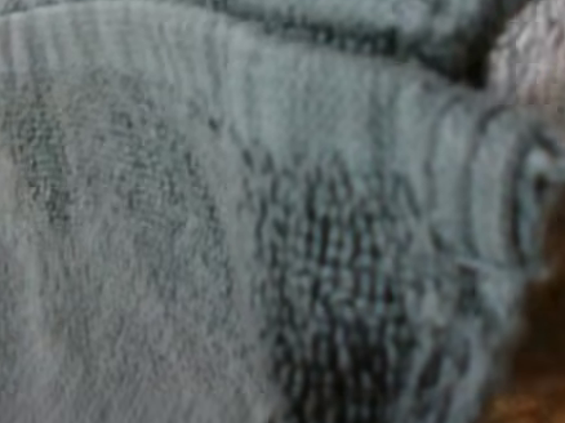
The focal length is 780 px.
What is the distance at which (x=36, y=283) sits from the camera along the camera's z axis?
19.0cm

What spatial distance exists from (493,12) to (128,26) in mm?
70

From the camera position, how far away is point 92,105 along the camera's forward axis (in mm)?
154

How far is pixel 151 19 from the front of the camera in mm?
135

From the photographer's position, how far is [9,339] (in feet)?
0.672

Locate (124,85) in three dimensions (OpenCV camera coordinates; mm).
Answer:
(-29, -23, 145)

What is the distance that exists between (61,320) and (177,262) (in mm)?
51

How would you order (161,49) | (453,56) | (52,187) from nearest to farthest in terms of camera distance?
(453,56) < (161,49) < (52,187)

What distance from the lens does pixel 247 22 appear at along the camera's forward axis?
0.398 feet

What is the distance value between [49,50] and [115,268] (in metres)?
0.045

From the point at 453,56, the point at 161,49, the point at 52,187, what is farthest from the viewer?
the point at 52,187

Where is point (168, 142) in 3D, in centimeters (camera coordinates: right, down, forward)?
(-2.0, -1.2, 14.1)

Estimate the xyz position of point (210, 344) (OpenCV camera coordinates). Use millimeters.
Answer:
(-14, 25, 150)

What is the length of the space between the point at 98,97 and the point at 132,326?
4.8 cm

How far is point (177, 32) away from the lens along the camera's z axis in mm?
130

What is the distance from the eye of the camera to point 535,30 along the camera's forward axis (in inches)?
3.66

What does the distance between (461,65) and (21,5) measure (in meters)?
0.101

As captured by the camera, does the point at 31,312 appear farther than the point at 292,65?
Yes

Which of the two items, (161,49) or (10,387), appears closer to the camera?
(161,49)

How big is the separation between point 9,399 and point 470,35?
0.536ft

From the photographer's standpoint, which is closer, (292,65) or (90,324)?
(292,65)

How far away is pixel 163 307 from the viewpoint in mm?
157

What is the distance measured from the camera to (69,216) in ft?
0.564
